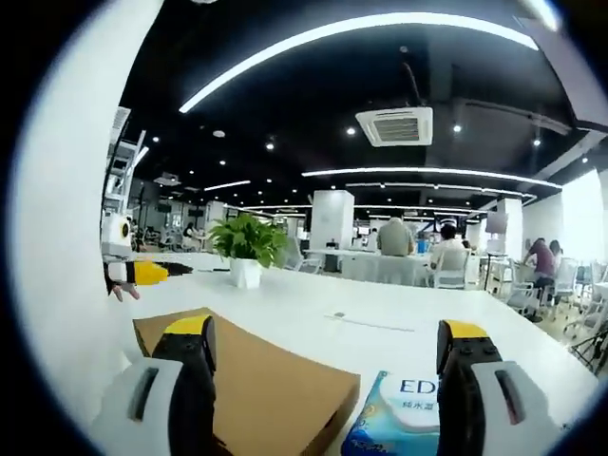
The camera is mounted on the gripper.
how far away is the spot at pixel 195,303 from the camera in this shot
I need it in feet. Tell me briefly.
It's 1.9 ft away.

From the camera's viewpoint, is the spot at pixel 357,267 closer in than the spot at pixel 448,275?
nope

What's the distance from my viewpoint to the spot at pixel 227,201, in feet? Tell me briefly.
Around 18.0 ft.

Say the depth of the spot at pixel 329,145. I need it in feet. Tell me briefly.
Depth: 11.1 ft.

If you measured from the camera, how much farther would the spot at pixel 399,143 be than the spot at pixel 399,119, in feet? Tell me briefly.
1.8 ft, approximately.

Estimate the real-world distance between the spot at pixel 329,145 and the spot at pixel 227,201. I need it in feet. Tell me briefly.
~12.0 ft

